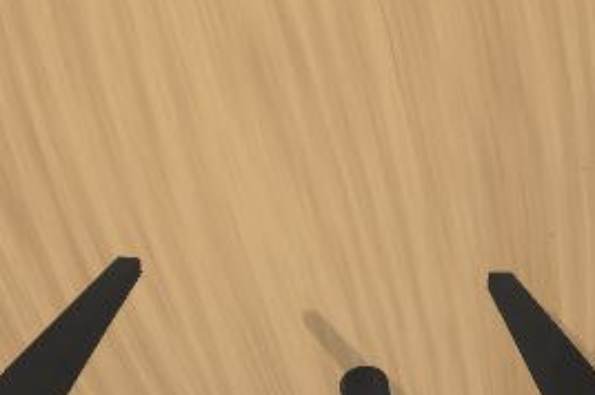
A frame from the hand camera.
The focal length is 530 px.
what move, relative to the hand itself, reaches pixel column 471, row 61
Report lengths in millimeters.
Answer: right 66; up 57; forward 83
